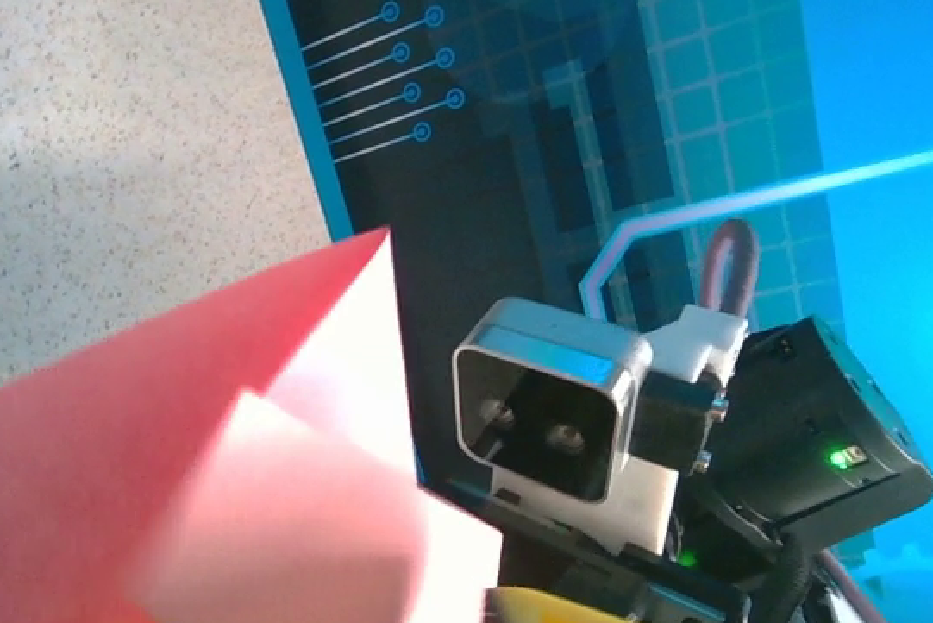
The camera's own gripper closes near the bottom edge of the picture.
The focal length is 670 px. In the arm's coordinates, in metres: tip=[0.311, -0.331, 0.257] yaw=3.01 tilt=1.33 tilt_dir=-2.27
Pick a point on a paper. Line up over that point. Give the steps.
Paper: at (287, 528)
Spot straight below the gripper: left of the image
Error right in the image ≈ -0.028 m (measured in the arm's xy plane; from this camera angle, the point appears right of the landing spot)
Error up in the image ≈ 0.006 m
Image right, in the arm's axes = (cos(yaw), sin(yaw)) = (cos(3.01), sin(3.01)) = (-0.991, 0.131)
Image up, in the arm's axes = (-sin(yaw), cos(yaw)) = (-0.131, -0.991)
Move = error right × image right + error up × image up = -0.028 × (-0.991, 0.131) + 0.006 × (-0.131, -0.991) = (0.027, -0.010) m
Goal = tip + move = (0.311, -0.331) + (0.027, -0.010) = (0.338, -0.341) m
Distance to move = √(0.027² + (-0.010)²) = 0.029 m
Lined up to begin with (within 0.02 m)? 0.029 ≥ 0.02, so no
